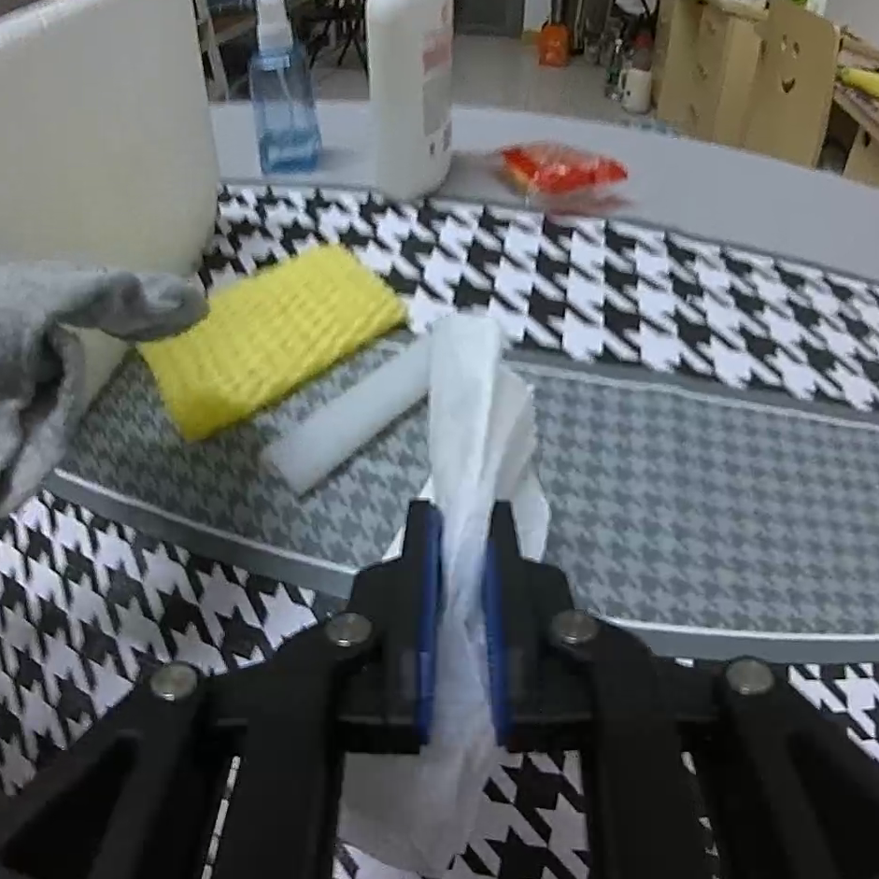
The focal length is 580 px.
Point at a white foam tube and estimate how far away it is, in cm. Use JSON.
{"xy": [355, 425], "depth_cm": 20.5}
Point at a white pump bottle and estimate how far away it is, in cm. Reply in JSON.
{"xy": [408, 43], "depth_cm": 26.3}
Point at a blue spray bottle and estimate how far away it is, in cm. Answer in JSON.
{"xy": [282, 106], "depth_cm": 33.3}
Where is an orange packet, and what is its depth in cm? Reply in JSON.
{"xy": [562, 170], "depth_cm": 31.8}
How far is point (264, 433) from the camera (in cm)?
21.3
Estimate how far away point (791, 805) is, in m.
0.042
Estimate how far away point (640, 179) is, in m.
0.365
